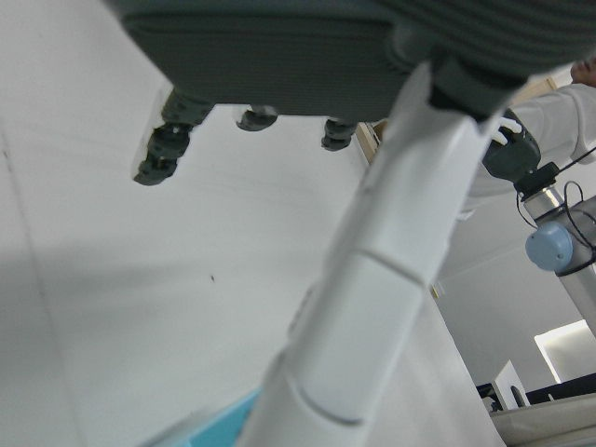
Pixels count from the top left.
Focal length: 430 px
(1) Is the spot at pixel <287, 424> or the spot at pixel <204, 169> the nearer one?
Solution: The spot at pixel <287, 424>
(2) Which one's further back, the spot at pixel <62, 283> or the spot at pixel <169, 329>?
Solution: The spot at pixel <169, 329>
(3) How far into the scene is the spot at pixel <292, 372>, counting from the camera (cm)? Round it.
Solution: 6 centimeters
